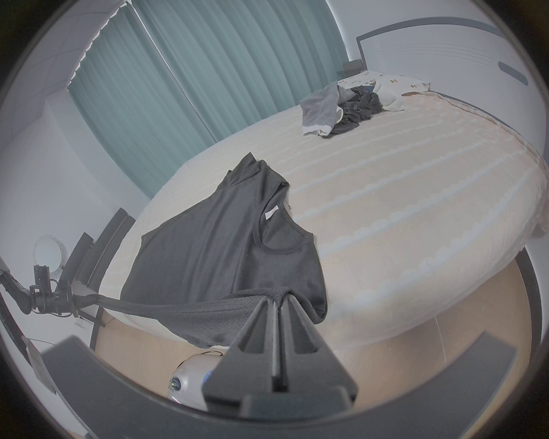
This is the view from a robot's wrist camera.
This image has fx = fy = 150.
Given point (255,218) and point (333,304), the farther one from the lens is point (255,218).
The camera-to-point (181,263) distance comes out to 29.4 cm.
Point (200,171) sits 77.4 cm from the camera.
